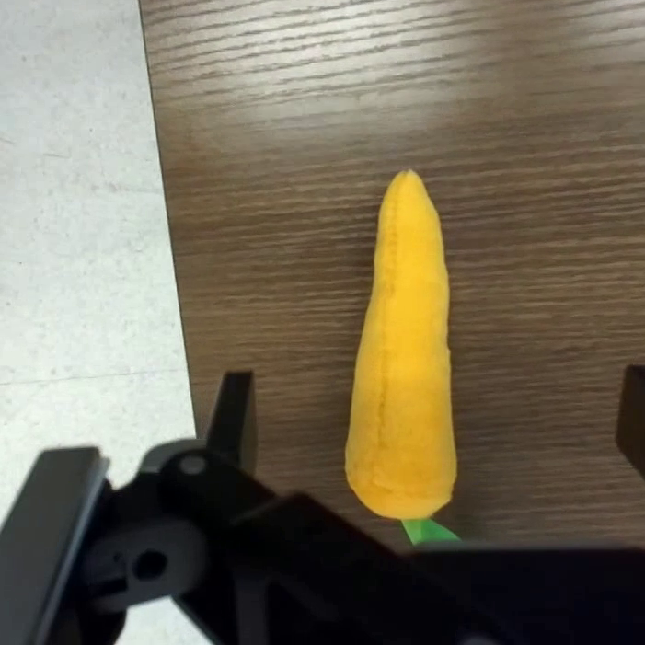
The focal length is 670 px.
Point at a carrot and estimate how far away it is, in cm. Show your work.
Position in the image: (401, 369)
Edge pixels: (356, 358), (449, 357)
Size in pixels = sqrt((449 - 356)^2 + (358 - 357)^2) = 93 px
Actual size ≈ 2.9 cm
Depth = focal length * actual size / size in pixels = 670 * 2.9 / 93 = 20.9 cm
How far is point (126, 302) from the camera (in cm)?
99.0
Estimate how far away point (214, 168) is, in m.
0.25
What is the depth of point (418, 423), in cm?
19.9
